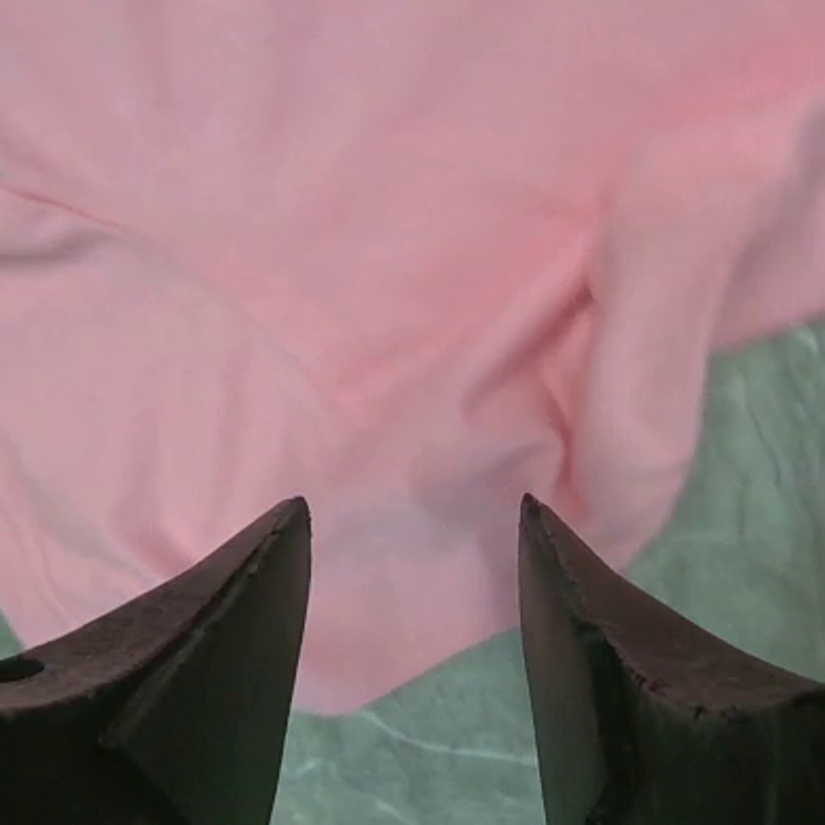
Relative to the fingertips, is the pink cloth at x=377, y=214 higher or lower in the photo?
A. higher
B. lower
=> A
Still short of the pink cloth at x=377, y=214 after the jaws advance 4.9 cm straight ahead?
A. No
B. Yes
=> B
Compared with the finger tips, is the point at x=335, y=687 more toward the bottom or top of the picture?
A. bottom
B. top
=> A
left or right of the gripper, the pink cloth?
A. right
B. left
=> B
